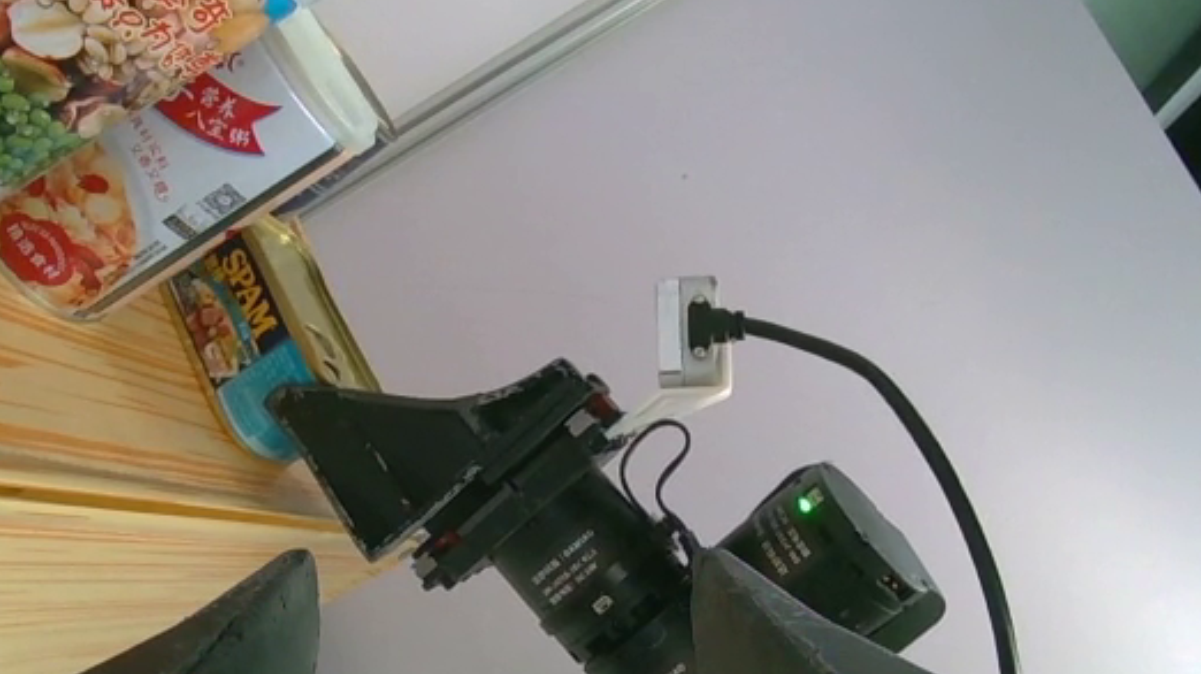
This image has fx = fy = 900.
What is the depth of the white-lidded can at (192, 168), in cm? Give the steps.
Actual size ≈ 12.9 cm
Endpoints: (18, 281), (351, 66)
Apparent size = √((351 − 18)² + (281 − 66)²) = 396 px
Distance from the camera = focal length × actual size ÷ apparent size = 900 × 12.9 ÷ 396 = 29.3 cm
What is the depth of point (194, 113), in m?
0.267
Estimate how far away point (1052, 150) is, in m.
0.808
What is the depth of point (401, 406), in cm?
33.3
